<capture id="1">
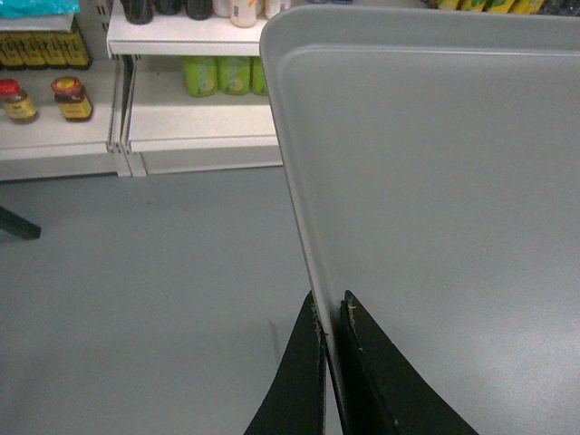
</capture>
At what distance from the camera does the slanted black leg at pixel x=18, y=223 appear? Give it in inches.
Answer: 36.4 inches
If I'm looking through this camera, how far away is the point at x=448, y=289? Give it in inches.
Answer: 4.4 inches
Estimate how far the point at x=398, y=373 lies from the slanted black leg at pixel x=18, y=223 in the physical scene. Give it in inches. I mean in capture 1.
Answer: 44.1 inches
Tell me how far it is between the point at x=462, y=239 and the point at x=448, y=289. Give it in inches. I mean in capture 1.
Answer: 0.8 inches
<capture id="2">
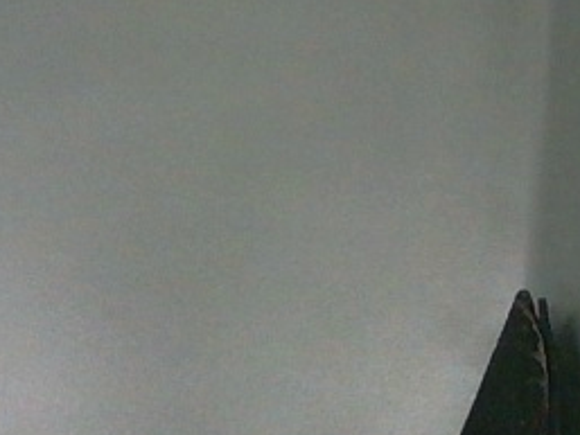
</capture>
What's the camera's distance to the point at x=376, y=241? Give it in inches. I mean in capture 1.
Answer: 4.6 inches
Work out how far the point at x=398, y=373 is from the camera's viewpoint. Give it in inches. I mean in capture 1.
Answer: 2.7 inches
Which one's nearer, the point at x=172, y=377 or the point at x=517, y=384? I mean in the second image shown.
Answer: the point at x=517, y=384
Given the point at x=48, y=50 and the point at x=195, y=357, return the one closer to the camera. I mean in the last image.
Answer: the point at x=195, y=357
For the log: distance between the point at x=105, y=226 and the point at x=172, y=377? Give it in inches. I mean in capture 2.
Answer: 0.8 inches
